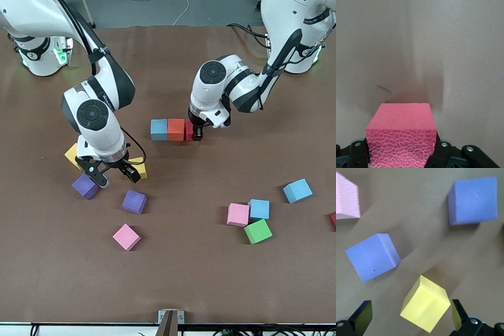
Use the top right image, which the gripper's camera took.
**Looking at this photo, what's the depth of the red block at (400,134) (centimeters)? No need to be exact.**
Roughly 11 cm

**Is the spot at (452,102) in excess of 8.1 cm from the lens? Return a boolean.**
True

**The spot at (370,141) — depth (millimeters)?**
Roughly 114 mm

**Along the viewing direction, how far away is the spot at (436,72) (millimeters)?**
Roughly 161 mm

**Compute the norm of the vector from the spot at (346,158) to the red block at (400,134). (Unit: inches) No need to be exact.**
Roughly 2 in

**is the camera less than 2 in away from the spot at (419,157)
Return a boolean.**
False

